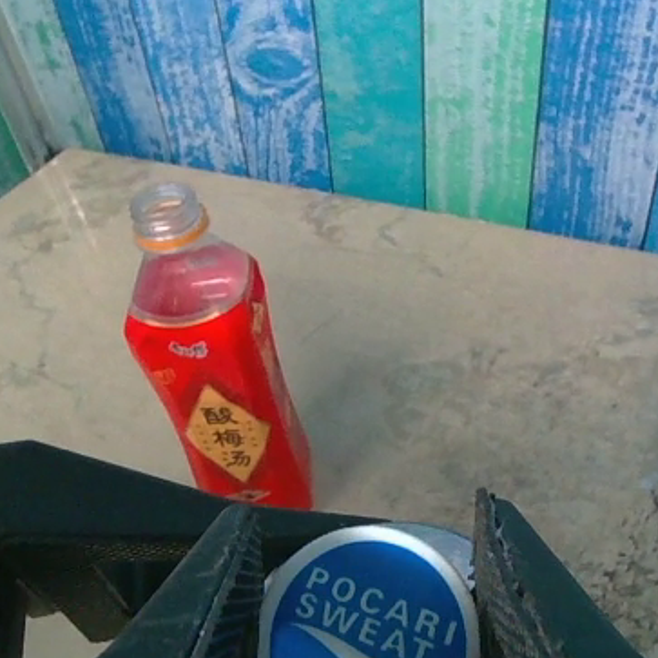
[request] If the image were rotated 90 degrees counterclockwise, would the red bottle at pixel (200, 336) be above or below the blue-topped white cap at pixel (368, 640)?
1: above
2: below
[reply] 2
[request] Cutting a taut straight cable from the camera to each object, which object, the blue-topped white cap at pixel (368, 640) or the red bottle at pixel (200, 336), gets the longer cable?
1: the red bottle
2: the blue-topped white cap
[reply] 1
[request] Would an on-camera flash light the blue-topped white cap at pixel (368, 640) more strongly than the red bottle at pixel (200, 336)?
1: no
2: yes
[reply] 2
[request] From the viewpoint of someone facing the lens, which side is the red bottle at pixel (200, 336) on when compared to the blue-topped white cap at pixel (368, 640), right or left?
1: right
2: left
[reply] 1
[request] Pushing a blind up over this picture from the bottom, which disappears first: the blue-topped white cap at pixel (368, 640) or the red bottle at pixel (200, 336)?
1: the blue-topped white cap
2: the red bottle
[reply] 1
